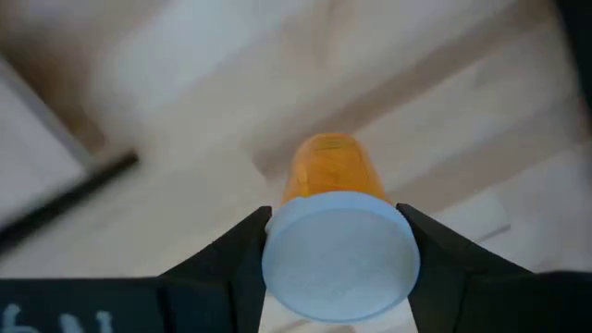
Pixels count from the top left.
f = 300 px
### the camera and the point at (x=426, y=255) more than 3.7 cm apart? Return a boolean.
True

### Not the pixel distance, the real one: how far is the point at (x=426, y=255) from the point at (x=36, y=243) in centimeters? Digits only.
30.9

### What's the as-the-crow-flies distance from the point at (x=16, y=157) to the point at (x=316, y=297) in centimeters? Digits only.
19.3

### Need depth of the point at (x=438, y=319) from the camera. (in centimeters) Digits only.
7.2

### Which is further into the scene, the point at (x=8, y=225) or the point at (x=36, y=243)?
point at (x=36, y=243)

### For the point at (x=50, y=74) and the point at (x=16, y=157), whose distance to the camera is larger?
point at (x=50, y=74)

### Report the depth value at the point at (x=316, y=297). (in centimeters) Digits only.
8.7

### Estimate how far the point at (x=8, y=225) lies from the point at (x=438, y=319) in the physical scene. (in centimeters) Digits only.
25.1

